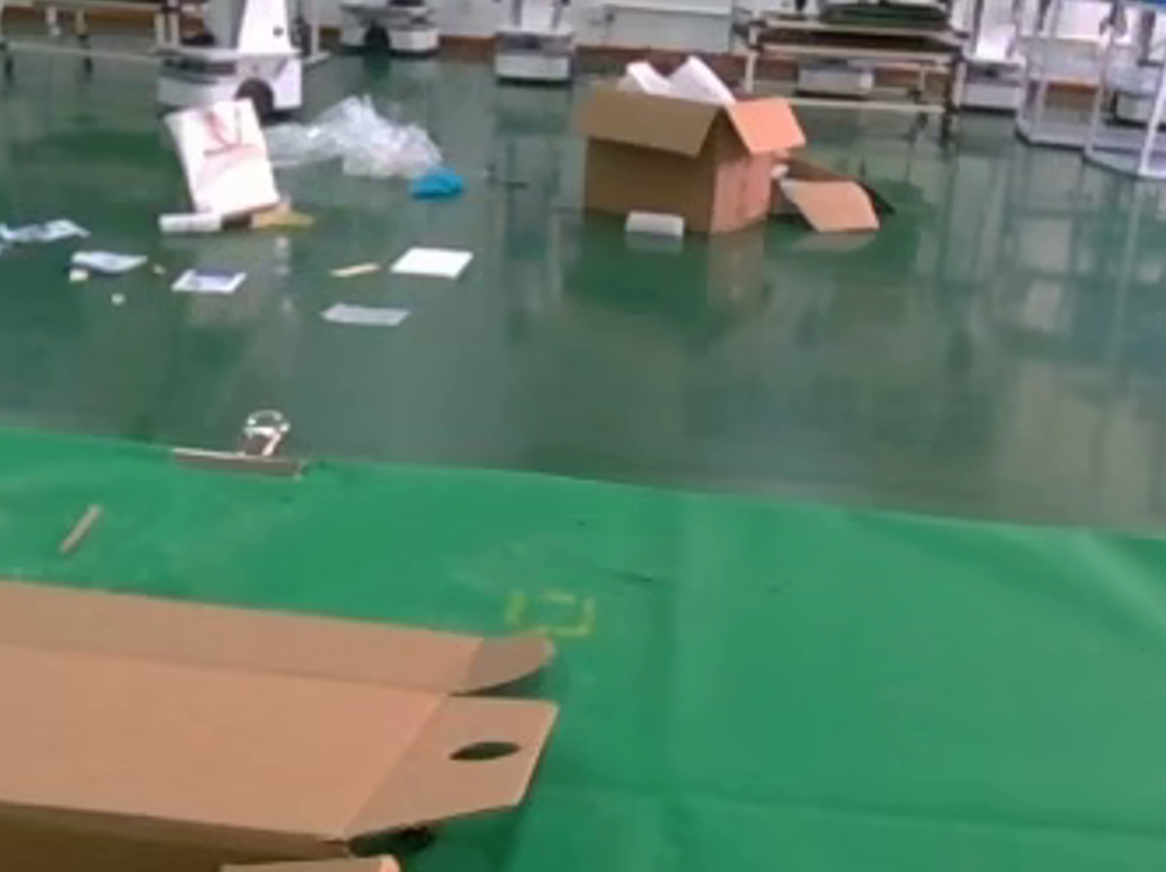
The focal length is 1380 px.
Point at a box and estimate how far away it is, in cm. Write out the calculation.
Location: (684, 159)
Opposite edges: (587, 156), (772, 168)
Size in the image = √((772 - 587)² + (168 - 156)²) = 185 px
Physical size ≈ 56.7 cm
Distance from the camera = focal length · physical size / size in the image = 1380 · 56.7 / 185 = 423.0 cm
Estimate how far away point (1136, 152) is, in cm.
505.6
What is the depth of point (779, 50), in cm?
553.0
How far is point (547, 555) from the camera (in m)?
0.68
